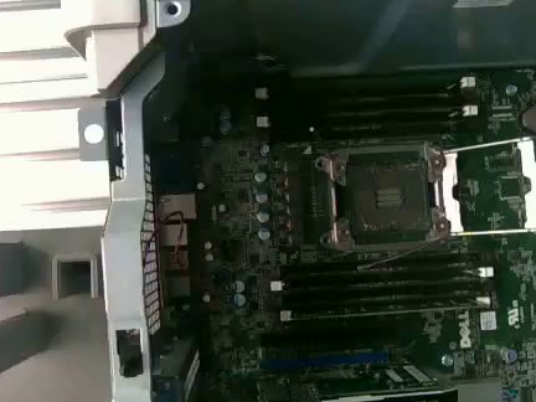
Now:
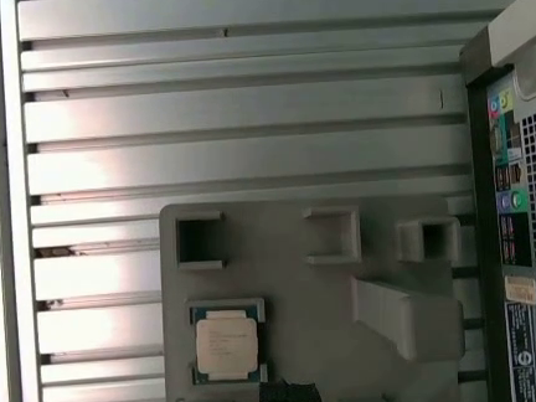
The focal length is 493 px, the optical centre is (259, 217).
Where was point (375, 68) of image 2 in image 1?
[58, 101]
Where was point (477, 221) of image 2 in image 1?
hidden
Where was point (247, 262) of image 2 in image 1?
out of view
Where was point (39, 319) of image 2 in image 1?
out of view
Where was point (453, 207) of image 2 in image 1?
hidden
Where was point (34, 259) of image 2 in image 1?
out of view
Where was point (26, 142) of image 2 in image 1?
out of view
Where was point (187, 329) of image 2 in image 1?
out of view
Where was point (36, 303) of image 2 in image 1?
out of view
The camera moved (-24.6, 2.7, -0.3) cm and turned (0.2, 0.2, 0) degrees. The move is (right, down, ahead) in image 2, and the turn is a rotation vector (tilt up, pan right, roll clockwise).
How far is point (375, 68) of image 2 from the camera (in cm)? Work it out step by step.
Same point in image 1: (58, 101)
Lens distortion: small
Corrected for the turn = (58, 101) rotated by (-0.2, -0.2, 0) degrees = (56, 103)
Shift in x = 56 − 375 = -319 px
Pixels from centre = 56 − 259 = -203 px
Depth = (focal length × move right − pixels from centre × move ahead) / shift = (493 × (-24.6) − (-203) × (-0.3)) / (-319) = (-12127.8 − 60.9) / (-319) = -12188.7 / (-319) = 38.2 cm
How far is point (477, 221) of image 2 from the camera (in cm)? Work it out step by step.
Same point in image 1: hidden, so can't triangulate
Depth ≈ 36.0 cm
